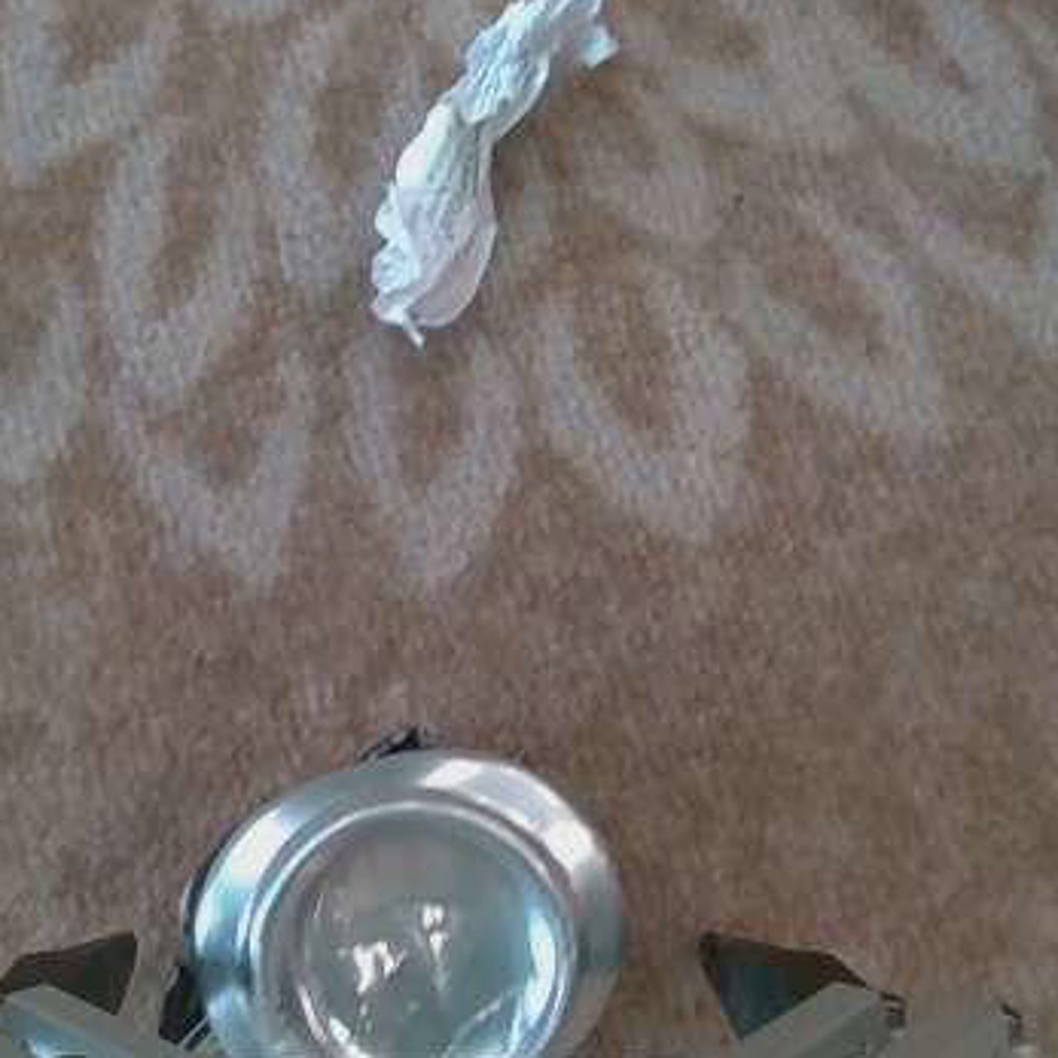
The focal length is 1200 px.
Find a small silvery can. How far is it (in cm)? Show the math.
Location: (413, 925)
Edge pixels: (184, 904), (620, 904)
Apparent size = 620 - 184 = 436 px
Actual size ≈ 7.0 cm
Distance = focal length · actual size / apparent size = 1200 · 7.0 / 436 = 19.3 cm
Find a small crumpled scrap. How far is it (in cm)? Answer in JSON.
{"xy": [474, 157], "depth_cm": 24.2}
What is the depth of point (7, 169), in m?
0.255
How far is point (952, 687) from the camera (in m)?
0.232
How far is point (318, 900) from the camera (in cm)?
19.0
